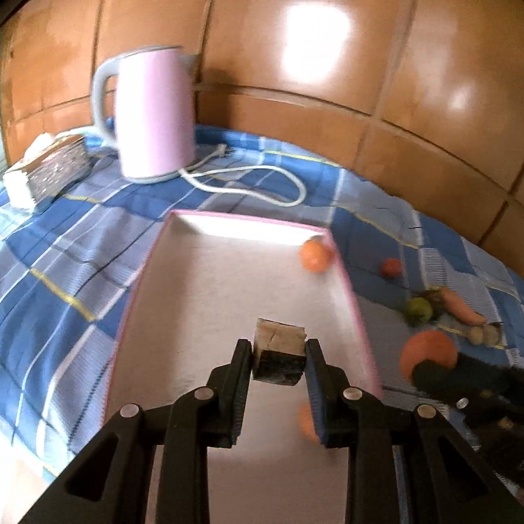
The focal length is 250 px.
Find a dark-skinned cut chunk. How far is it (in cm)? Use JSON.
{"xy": [279, 352], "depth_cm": 11.0}
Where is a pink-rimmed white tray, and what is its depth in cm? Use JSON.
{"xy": [214, 290], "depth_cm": 22.8}
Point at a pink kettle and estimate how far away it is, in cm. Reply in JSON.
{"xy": [150, 113], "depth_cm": 27.7}
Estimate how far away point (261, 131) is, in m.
0.453
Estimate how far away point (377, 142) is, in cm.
41.5
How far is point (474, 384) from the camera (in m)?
0.087
